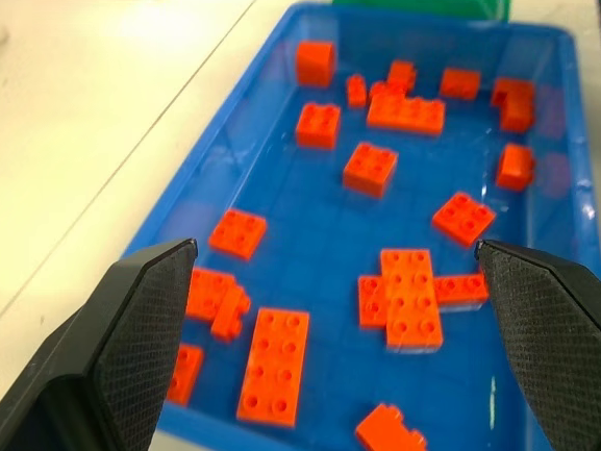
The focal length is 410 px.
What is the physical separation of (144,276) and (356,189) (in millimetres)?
241

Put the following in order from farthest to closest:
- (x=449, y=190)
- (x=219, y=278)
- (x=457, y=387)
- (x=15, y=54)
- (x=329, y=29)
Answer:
(x=15, y=54)
(x=329, y=29)
(x=449, y=190)
(x=219, y=278)
(x=457, y=387)

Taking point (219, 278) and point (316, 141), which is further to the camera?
point (316, 141)

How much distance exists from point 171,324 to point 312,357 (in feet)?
0.541

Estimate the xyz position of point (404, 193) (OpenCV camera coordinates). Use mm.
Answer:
(76, -24, 300)

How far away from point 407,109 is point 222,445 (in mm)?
280

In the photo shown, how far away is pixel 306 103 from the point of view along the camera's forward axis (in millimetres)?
367

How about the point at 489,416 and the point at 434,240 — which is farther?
the point at 434,240

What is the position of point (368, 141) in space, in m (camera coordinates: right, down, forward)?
(0.055, -0.069, 0.334)

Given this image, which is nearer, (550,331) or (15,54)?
(550,331)

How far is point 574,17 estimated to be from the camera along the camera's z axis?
0.447 metres

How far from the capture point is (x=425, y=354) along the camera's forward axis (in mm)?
231

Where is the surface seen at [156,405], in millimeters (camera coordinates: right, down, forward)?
(-26, 33, 74)

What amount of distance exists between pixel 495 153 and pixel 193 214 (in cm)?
23.2

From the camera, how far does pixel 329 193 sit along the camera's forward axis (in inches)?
11.99

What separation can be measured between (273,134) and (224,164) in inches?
3.06

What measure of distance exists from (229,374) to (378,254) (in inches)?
4.69

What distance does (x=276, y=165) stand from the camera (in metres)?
0.324

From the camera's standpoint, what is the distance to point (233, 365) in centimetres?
23.5

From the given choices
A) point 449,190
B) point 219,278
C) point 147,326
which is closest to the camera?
point 147,326

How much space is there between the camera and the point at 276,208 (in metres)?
0.299

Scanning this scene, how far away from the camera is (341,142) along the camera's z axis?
0.336 meters

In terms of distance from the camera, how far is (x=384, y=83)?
1.176 ft
